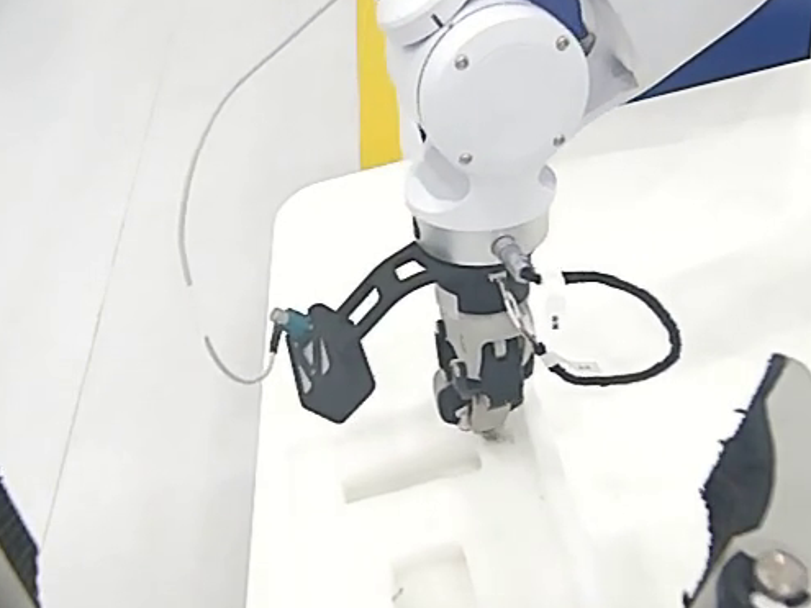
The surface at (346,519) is 2.6cm above the work surface.
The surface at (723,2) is 30.1cm above the work surface.
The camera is 49.6cm above the work surface.
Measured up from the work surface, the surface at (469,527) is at 2.7cm.
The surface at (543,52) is 30.5cm above the work surface.
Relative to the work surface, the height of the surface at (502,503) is 2.9cm.
